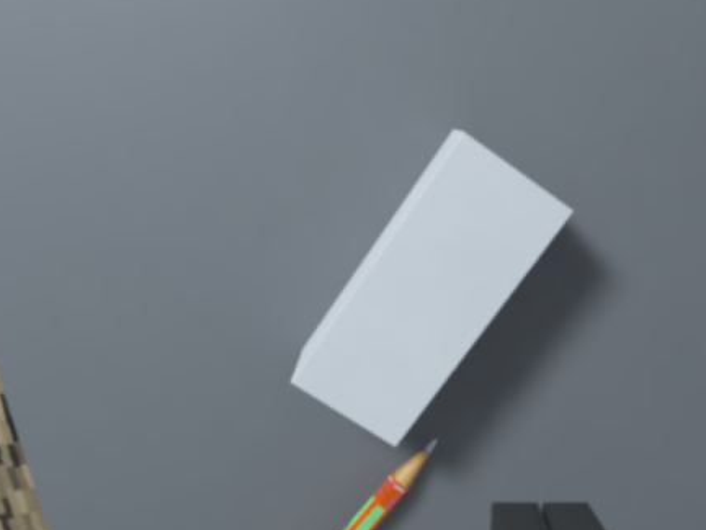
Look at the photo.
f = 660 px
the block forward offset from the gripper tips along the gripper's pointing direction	8.5cm
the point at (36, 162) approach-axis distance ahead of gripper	12.0cm
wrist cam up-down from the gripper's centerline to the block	3.0cm up
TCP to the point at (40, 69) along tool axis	12.1cm
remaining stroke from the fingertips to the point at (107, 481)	11.5cm
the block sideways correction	2.1cm left
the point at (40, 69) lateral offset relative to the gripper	15.7cm left
